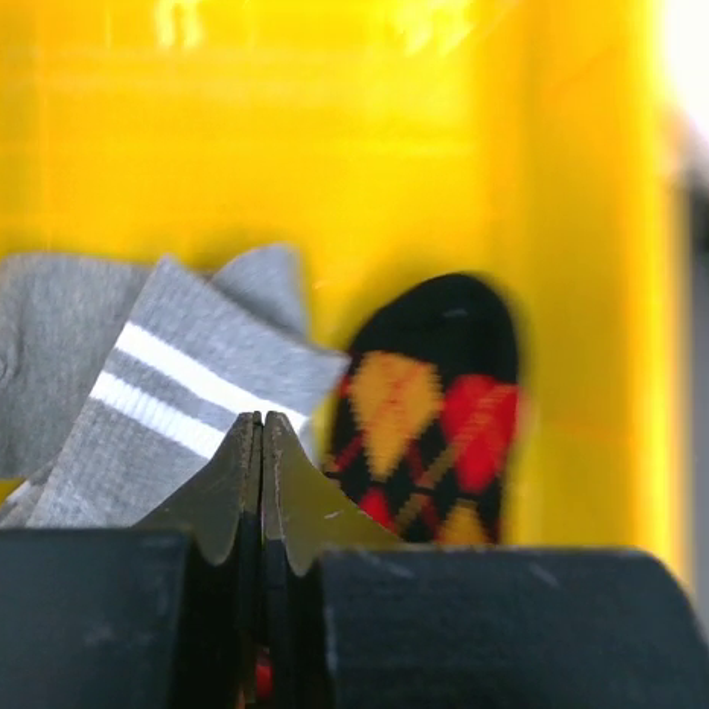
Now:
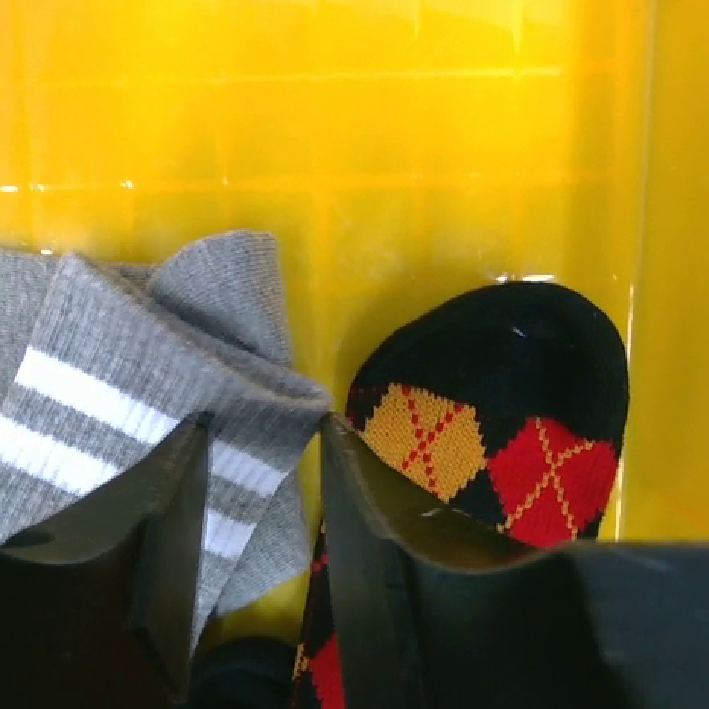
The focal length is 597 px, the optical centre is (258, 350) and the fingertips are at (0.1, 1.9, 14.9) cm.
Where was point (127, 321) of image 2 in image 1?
[204, 304]
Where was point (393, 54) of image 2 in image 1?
[363, 134]
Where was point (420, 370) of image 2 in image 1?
[393, 338]
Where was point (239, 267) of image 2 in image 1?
[280, 267]
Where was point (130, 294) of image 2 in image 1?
[209, 285]
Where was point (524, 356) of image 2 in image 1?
[459, 328]
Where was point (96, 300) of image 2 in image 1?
[184, 288]
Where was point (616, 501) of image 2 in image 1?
[524, 430]
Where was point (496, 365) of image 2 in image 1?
[441, 335]
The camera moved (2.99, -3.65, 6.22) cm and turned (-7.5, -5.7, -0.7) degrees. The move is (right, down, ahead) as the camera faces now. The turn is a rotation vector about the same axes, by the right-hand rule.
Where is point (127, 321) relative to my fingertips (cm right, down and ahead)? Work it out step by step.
Match in image 1: (204, 304)
Lens distortion: small
With the camera's turn undone = (204, 304) rotated by (7.5, 5.7, 0.7) degrees = (264, 224)
Disparity in x = 264 - 127 = 137 px
Pixels from centre = 264 - 258 = 6 px
Depth = (focal length × move right - pixels from centre × move ahead) / disparity = (597 × 2.99 - 6 × 6.22) / 137 = (1785.03 - 37.32) / 137 = 1747.71 / 137 = 12.8 cm
Right of the camera = (x - centre x) × depth / focal length = (127 - 258) × 12.8 / 597 = -2.8 cm
Down from the camera = (y - centre y) × depth / focal length = (321 - 350) × 12.8 / 597 = -0.6 cm
From the fingertips = (right, down, depth) - fingertips = (-2.8, -0.6, 12.8) - (0.1, 1.9, 14.9) = (-2.9, -2.5, -2.1) cm
Between the fingers? no
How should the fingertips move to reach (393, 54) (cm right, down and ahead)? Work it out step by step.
Match in image 1: (363, 134)
Lens distortion: small
With the camera's turn undone = (363, 134) rotated by (7.5, 5.7, 0.7) degrees = (437, 36)
Disparity in x = 437 - 393 = 44 px
Pixels from centre = 437 - 258 = 179 px
Depth = (focal length × move right - pixels from centre × move ahead) / disparity = (597 × 2.99 - 179 × 6.22) / 44 = (1785.03 - 1113.38) / 44 = 671.65 / 44 = 15.3 cm
Right of the camera = (x - centre x) × depth / focal length = (393 - 258) × 15.3 / 597 = 3.5 cm
Down from the camera = (y - centre y) × depth / focal length = (54 - 350) × 15.3 / 597 = -7.6 cm
From the fingertips = (right, down, depth) - fingertips = (3.5, -7.6, 15.3) - (0.1, 1.9, 14.9) = (3.4, -9.5, 0.4) cm
Between the fingers? no
